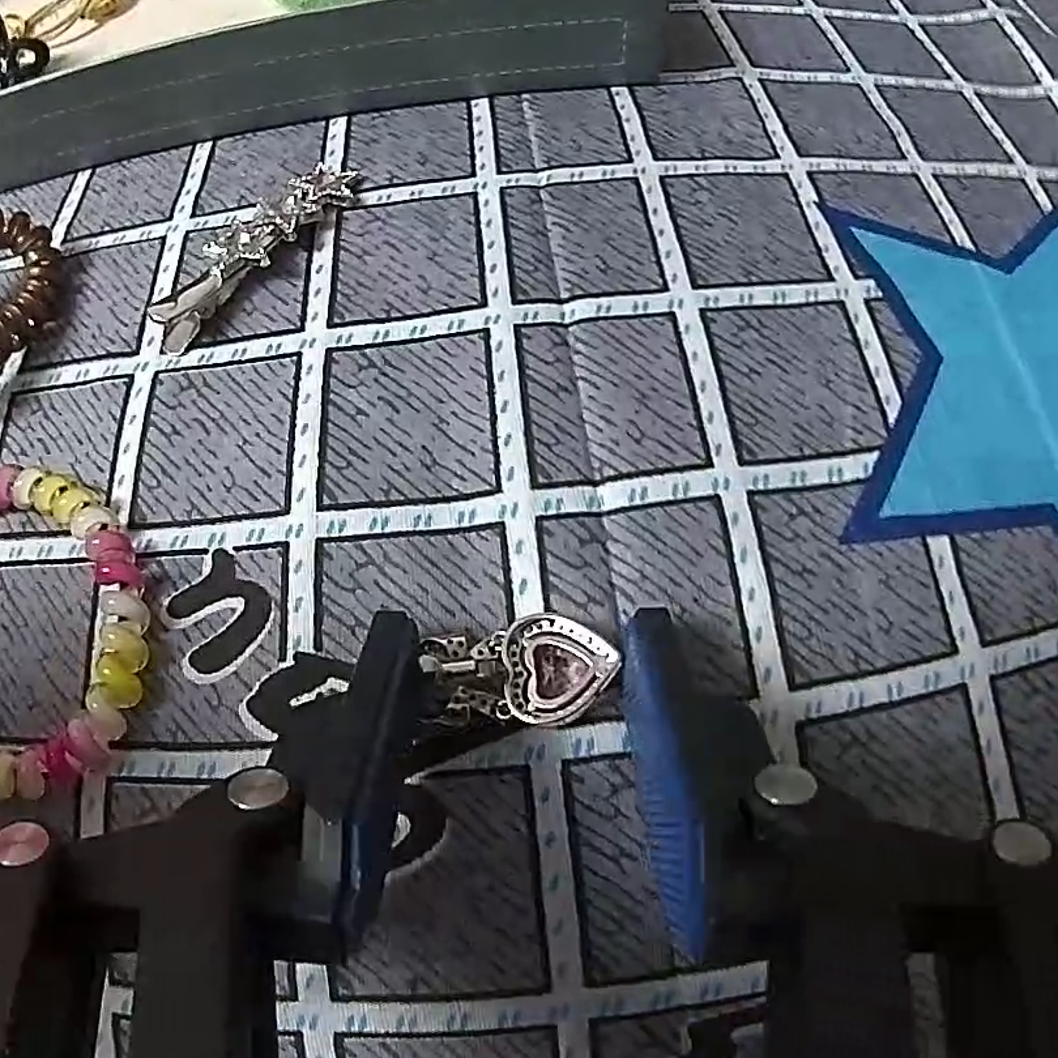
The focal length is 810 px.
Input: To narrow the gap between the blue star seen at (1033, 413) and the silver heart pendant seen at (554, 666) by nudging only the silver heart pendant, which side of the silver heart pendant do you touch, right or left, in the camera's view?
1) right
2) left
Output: 2) left
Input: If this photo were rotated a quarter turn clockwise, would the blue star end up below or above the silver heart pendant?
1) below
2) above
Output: 1) below
